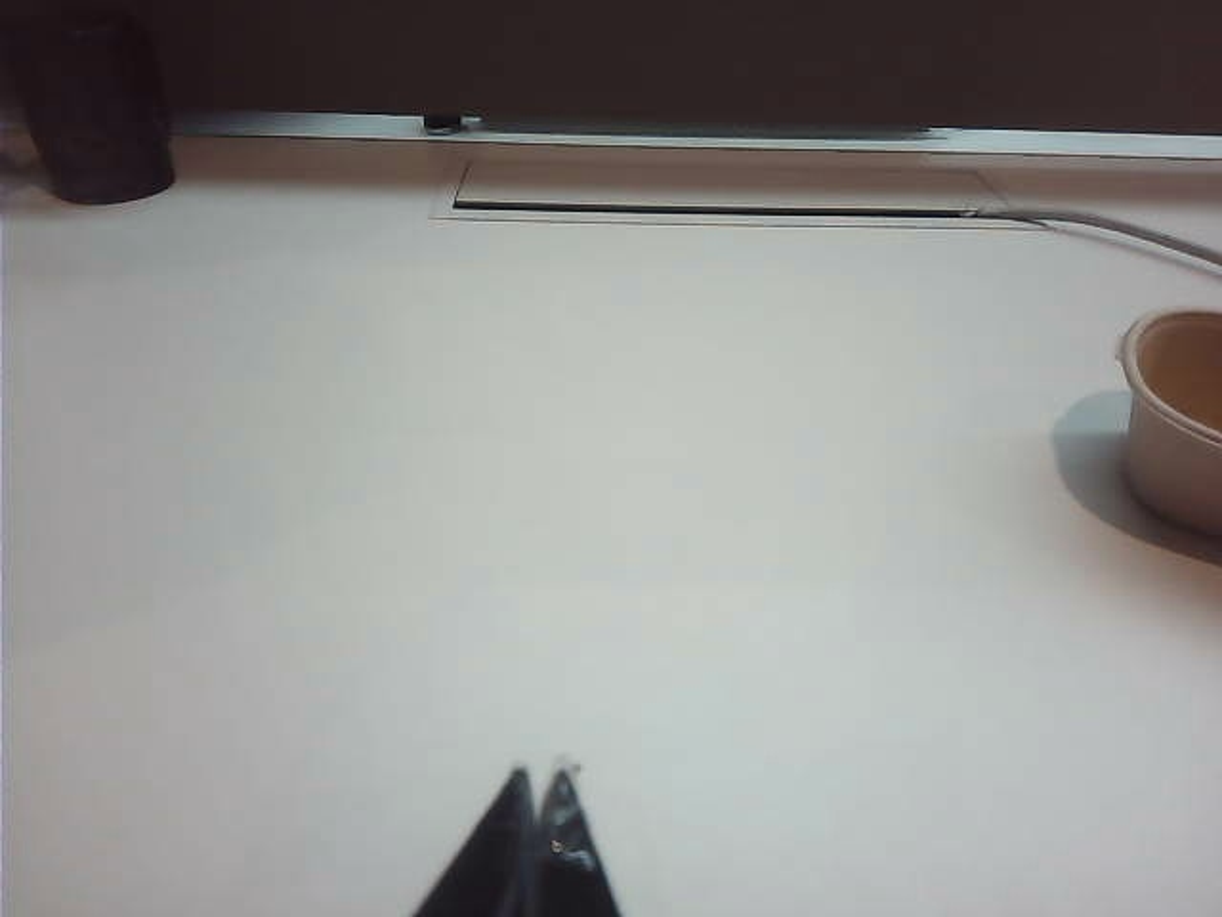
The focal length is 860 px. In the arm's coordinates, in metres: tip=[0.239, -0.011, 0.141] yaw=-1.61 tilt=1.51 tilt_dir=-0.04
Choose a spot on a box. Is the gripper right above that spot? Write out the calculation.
Box: at (1179, 419)
Spot straight below the gripper: below the image
Error right in the image: about 0.194 m
Error up in the image: about 0.193 m
Image right, in the arm's axes = (cos(yaw), sin(yaw)) = (cos(-1.61), sin(-1.61)) = (-0.039, -0.999)
Image up, in the arm's axes = (-sin(yaw), cos(yaw)) = (0.999, -0.039)
Move = error right * image right + error up * image up = 0.194 * (-0.039, -0.999) + 0.193 * (0.999, -0.039) = (0.185, -0.201) m
Target = tip + move = (0.239, -0.011) + (0.185, -0.201) = (0.424, -0.212) m
Length of the move = sqrt(0.185^2 + (-0.201)^2) = 0.273 m
Lined up (within 0.02 m)? 0.273 >= 0.02, so no
